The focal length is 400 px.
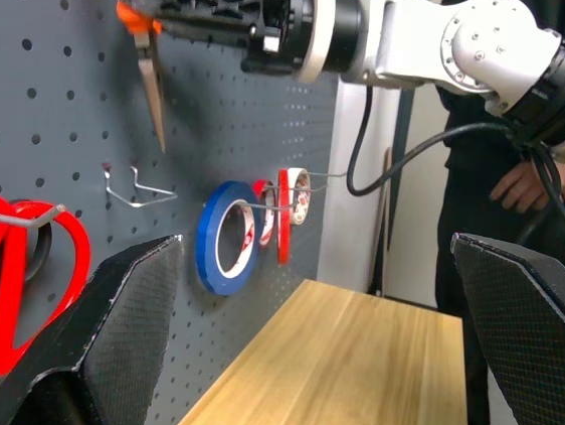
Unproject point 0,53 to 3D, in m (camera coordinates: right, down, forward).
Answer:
(-0.139, -0.078, 0.194)

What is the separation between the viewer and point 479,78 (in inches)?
9.59

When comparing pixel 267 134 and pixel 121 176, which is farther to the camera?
pixel 267 134

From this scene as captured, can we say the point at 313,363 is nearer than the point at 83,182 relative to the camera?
No

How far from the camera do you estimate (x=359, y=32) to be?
243 millimetres

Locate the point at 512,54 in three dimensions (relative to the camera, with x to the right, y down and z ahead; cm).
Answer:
(13.7, -9.4, 23.5)

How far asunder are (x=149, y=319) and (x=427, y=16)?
0.791ft

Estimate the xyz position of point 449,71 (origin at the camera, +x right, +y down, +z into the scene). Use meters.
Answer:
(0.103, -0.087, 0.244)

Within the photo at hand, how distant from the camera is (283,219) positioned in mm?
547

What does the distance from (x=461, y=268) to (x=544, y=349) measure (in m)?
0.037

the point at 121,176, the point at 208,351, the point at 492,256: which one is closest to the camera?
the point at 492,256

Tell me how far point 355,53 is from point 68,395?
24.0 cm

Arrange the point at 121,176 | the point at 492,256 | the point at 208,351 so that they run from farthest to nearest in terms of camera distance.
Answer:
the point at 208,351
the point at 121,176
the point at 492,256

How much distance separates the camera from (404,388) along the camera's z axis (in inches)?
18.91

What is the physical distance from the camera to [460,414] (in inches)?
17.64

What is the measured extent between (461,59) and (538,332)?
0.214m

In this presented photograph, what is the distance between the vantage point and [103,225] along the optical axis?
275mm

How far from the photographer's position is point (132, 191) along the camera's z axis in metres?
0.296

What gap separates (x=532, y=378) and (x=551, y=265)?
0.021 metres

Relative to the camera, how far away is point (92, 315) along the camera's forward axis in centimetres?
6.5

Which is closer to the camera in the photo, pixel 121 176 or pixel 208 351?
pixel 121 176

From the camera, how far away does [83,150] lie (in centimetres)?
25.1

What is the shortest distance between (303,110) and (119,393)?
557 mm
